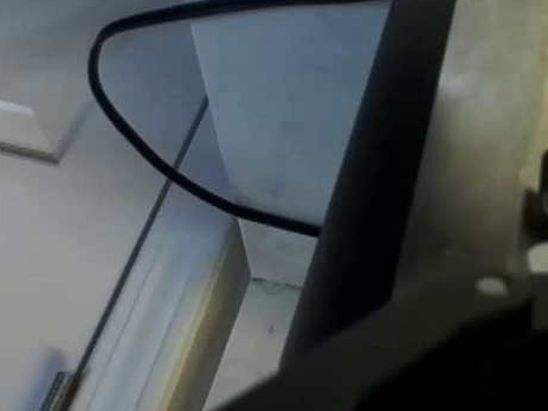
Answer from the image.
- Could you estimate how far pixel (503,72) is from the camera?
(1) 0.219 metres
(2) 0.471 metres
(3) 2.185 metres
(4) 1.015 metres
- (1)
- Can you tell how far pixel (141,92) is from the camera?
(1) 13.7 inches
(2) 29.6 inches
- (2)
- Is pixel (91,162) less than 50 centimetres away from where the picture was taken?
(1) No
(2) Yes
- (1)
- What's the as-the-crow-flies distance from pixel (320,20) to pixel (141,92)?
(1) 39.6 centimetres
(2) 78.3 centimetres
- (1)
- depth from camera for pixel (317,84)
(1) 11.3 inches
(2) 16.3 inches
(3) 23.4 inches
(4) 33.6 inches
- (2)
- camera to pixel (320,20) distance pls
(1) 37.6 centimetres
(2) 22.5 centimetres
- (1)
